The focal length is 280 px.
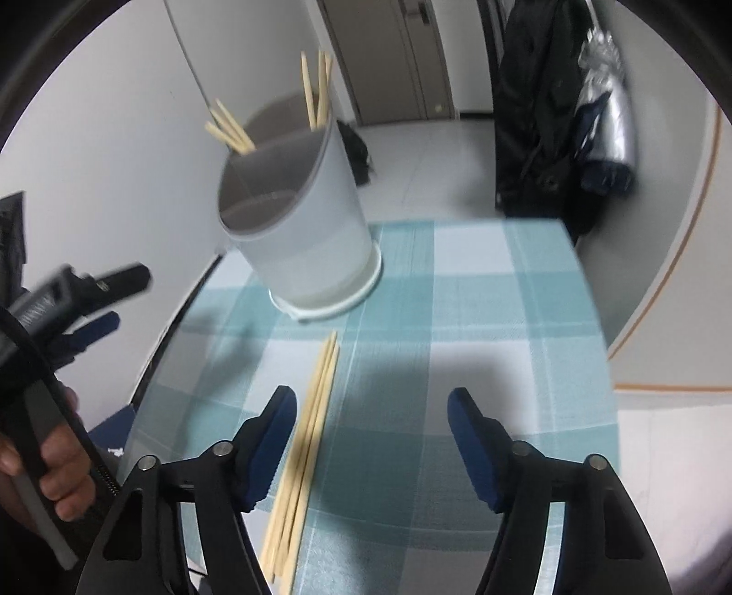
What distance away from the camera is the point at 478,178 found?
44.93 inches

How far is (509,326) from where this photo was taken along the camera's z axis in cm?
20.0

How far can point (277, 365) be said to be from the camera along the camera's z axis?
0.232 meters

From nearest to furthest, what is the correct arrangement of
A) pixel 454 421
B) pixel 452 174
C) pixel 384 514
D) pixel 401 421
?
1. pixel 454 421
2. pixel 384 514
3. pixel 401 421
4. pixel 452 174

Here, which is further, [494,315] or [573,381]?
[494,315]

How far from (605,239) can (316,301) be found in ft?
1.424

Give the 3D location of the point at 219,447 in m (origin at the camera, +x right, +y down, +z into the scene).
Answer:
(-0.048, 0.040, 0.071)

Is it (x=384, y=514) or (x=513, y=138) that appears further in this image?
(x=513, y=138)

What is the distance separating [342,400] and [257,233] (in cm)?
13.2

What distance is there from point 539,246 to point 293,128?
0.839ft

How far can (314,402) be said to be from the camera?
199mm

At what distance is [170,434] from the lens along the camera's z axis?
0.206 m

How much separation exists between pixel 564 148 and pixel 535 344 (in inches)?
11.17

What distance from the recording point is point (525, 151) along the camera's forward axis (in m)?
0.304

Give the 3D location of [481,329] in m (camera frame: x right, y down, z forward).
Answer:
(0.082, 0.009, 0.205)

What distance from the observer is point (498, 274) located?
0.233 m

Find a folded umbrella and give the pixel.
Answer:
[603,118]

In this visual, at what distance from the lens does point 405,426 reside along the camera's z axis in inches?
6.88
